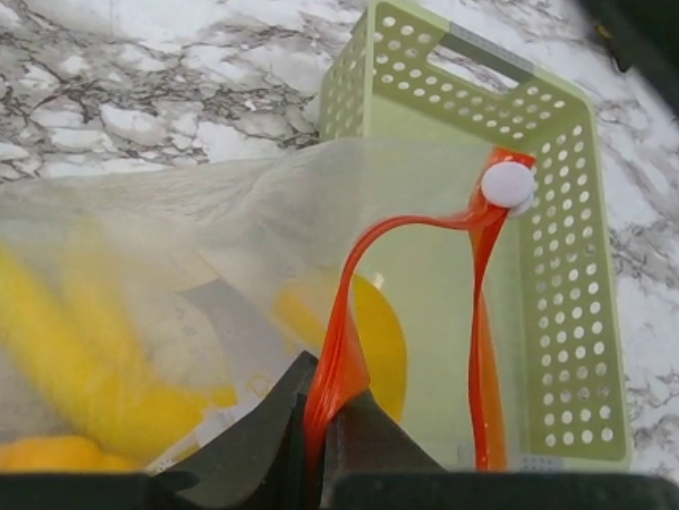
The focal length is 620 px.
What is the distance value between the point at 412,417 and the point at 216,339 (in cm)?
14.3

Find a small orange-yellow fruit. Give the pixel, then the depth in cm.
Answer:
[40,453], 24.8 cm

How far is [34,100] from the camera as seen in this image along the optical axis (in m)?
0.36

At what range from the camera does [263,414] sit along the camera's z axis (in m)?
0.10

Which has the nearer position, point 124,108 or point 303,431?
point 303,431

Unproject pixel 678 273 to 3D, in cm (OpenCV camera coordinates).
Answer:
(34.8, 1.9, 62.5)

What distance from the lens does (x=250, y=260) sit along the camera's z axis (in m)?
0.39

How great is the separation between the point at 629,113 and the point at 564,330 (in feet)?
1.13

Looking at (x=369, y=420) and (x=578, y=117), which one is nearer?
(x=369, y=420)

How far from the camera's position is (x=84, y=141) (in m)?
0.36

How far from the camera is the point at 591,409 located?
0.41 m

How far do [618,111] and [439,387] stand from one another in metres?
0.41

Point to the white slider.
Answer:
(508, 184)

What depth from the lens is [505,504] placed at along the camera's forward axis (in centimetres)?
3.2

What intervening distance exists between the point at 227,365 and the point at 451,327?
0.581 feet

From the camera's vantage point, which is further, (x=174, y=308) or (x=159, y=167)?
(x=159, y=167)

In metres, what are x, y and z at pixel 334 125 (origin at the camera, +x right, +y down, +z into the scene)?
(-0.003, -0.085, 0.415)

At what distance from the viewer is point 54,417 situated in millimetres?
290

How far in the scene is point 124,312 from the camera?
33.3 centimetres
